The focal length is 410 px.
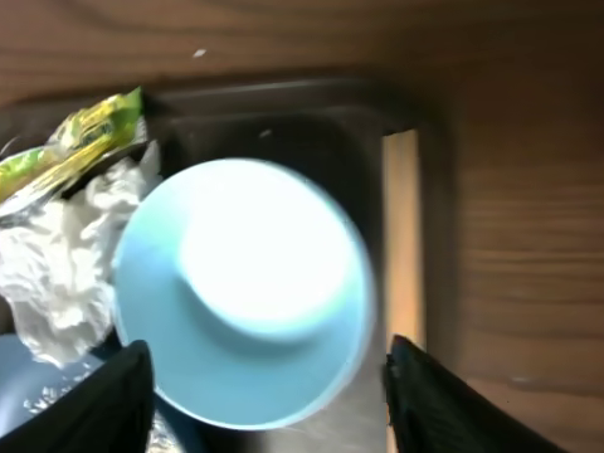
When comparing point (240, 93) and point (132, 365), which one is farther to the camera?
point (240, 93)

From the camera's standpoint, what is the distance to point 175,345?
21.1 cm

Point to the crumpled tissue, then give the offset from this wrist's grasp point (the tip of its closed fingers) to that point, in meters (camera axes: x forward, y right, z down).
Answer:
[52, 272], offset (0.102, -0.118, -0.011)

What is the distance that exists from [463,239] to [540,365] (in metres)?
0.070

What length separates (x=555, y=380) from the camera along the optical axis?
0.207 meters

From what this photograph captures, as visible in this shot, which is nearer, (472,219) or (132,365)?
(132,365)

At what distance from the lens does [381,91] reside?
0.216m

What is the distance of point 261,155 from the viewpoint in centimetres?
22.5

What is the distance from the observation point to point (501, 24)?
208 mm

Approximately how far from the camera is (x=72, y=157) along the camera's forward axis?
210 mm

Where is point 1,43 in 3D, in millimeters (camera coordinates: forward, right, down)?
(257, -205, -125)

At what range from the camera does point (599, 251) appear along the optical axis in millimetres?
203

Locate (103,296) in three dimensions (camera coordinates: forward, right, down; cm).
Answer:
(18.6, -9.5, 3.3)

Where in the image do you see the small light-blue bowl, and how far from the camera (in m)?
[246, 296], 0.229 m

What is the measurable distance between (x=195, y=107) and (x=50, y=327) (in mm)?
142

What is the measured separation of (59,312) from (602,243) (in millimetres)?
267

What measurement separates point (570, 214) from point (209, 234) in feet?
0.591

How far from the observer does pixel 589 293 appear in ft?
0.670

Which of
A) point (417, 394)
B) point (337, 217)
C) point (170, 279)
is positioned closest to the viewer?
point (417, 394)
